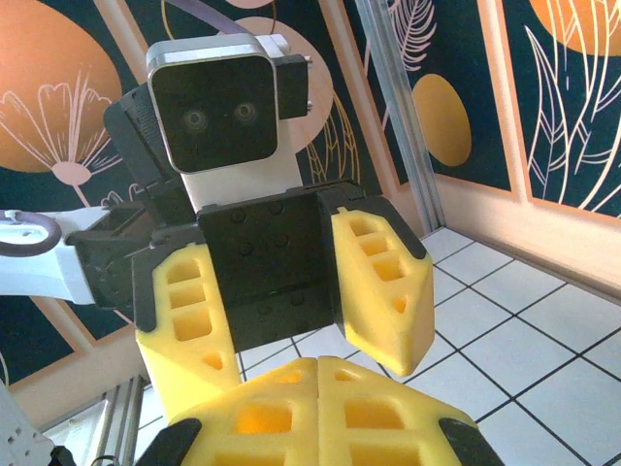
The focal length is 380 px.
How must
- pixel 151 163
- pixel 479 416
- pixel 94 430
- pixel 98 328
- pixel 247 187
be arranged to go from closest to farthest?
pixel 247 187
pixel 151 163
pixel 479 416
pixel 94 430
pixel 98 328

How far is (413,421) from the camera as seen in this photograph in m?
0.062

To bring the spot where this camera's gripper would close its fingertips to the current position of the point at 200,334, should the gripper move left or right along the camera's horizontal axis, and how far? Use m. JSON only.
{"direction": "left", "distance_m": 0.036}

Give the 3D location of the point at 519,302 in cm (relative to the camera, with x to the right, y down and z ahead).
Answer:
(31.2, 9.7, 56.6)

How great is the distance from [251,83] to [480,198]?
0.666m

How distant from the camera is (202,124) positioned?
141 mm

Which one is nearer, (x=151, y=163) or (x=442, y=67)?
(x=151, y=163)

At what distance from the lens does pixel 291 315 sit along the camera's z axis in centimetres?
17.9

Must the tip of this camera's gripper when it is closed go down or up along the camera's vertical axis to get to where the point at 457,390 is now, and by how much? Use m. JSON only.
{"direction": "down", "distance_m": 0.159}

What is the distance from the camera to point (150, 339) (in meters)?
0.107

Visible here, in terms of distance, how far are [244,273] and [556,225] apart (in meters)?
0.565

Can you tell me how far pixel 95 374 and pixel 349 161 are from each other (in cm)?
66.9

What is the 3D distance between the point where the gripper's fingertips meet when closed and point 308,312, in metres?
0.088

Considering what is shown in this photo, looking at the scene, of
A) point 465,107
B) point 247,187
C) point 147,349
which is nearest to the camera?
point 147,349

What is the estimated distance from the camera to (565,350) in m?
0.470

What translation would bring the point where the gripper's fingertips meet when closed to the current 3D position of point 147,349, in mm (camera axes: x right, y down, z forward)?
(-47, -4, 12)

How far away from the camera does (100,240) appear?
9.56 inches

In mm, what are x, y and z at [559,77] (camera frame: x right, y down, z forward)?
(299, -192, 455)

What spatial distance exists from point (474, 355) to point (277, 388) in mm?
515

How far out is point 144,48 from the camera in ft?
2.058

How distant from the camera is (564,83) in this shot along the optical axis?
45.4cm

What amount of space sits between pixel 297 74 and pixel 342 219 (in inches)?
2.25

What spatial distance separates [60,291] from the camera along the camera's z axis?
0.853ft

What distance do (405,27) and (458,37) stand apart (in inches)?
5.34

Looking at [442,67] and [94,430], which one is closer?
[442,67]

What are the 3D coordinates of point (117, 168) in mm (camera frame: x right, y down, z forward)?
(-337, -120, 669)

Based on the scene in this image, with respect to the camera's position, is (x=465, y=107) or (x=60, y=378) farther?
(x=60, y=378)
